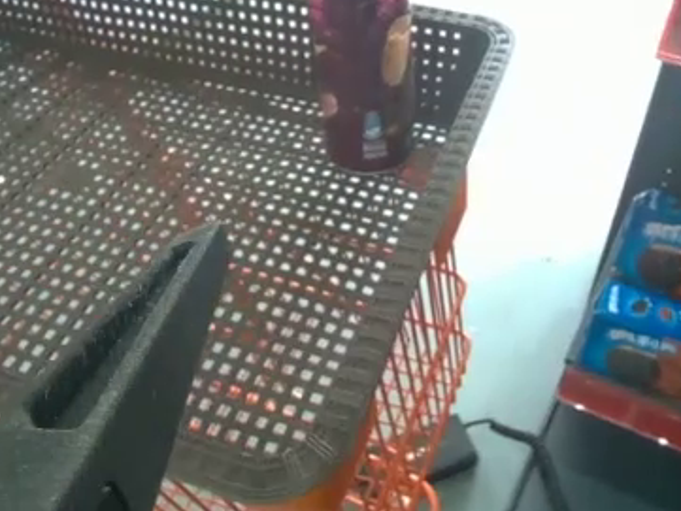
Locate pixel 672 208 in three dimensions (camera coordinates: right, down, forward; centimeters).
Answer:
(37.8, -5.4, 66.0)

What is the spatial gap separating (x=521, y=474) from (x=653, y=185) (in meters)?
0.55

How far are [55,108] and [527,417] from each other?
1.00 m

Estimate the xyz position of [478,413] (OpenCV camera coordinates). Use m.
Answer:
(0.278, 0.318, 1.198)

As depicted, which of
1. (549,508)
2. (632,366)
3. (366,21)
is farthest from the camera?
(549,508)

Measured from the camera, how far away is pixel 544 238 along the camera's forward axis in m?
1.47

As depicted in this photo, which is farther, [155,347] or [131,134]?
[131,134]

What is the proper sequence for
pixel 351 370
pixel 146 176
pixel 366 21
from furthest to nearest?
pixel 146 176 → pixel 366 21 → pixel 351 370

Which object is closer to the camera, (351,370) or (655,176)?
(351,370)

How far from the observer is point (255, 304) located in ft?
1.22

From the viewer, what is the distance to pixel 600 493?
0.96 m

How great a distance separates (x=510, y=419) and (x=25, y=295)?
3.256 feet

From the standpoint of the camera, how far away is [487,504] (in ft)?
3.41

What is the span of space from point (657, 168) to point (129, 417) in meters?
0.74

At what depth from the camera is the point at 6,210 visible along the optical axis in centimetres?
44.5

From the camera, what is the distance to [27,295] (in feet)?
1.29

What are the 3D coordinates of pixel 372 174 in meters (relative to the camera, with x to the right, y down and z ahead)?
(0.024, -0.056, 0.435)

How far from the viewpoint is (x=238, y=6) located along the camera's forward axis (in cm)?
49.3

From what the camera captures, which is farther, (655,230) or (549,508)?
(549,508)

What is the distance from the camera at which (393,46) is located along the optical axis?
14.79 inches

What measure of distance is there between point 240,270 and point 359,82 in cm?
13.6

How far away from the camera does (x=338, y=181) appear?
434 mm

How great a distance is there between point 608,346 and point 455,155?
37.3 centimetres
